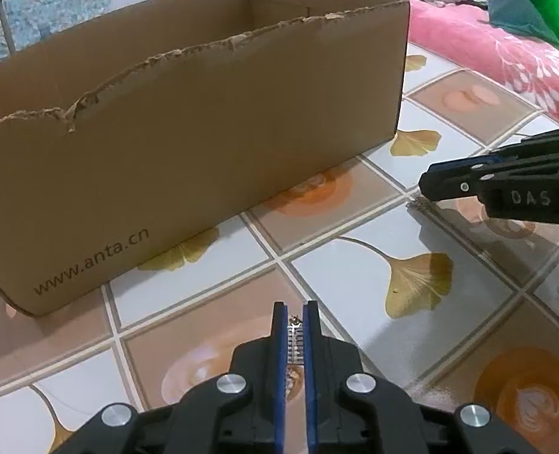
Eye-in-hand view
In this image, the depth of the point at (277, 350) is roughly 3.6 in.
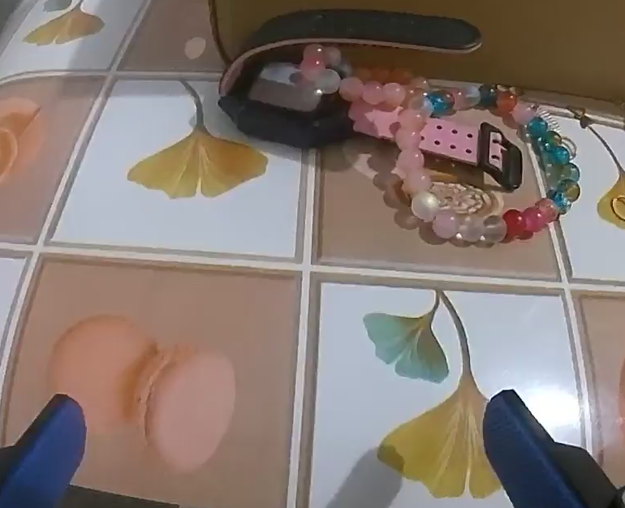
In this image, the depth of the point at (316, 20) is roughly 6.8 in.
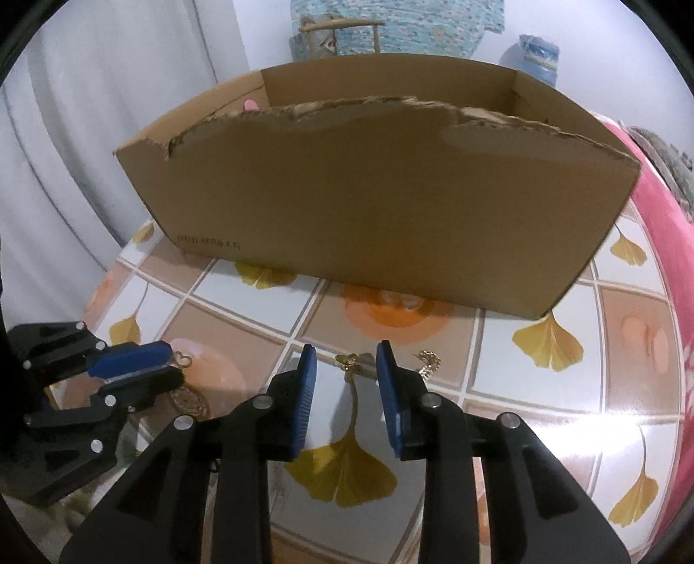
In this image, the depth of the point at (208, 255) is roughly 7.7 in.
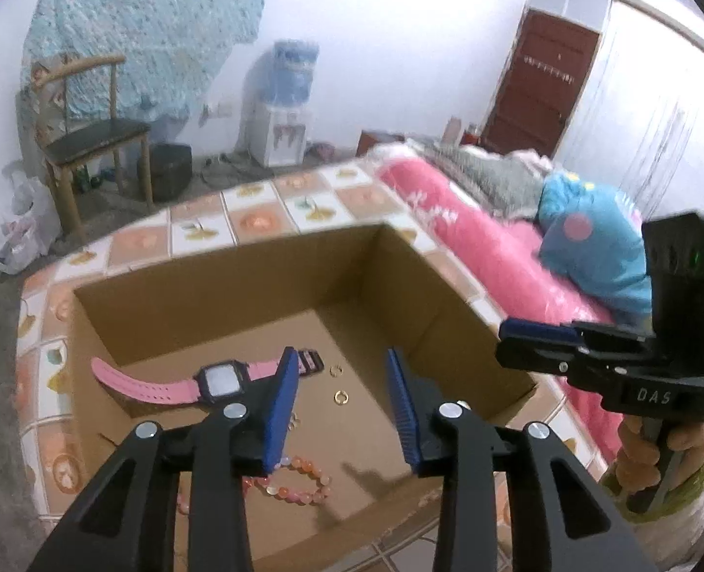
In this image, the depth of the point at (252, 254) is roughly 9.2 in.
